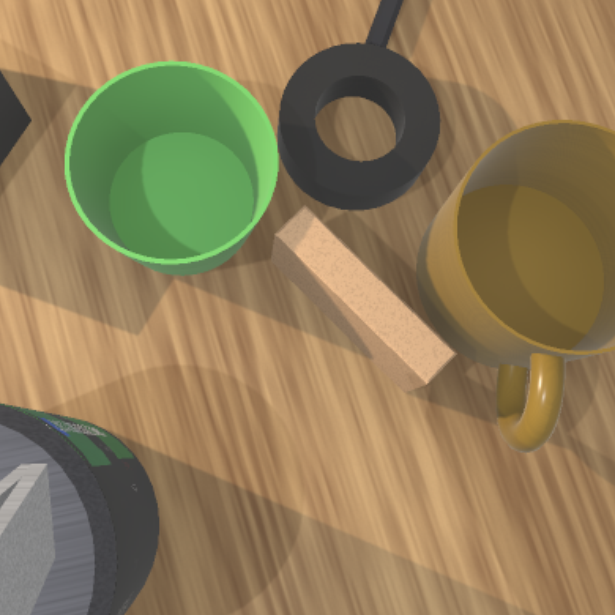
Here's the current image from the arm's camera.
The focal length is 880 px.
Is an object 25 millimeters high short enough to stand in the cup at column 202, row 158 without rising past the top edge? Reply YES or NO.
YES

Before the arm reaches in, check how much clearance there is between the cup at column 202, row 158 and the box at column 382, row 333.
6 millimeters

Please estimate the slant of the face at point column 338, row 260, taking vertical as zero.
90 degrees

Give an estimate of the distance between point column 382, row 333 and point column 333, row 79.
97 millimeters

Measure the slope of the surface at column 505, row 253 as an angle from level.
0 degrees

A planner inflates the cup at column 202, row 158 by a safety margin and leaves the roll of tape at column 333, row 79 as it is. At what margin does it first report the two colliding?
11 millimeters

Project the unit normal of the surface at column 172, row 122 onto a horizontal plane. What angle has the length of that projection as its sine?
83 degrees

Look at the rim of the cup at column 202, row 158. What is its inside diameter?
63 millimeters

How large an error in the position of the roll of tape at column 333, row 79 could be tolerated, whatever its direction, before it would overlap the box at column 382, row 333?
15 millimeters

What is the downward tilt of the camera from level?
80 degrees

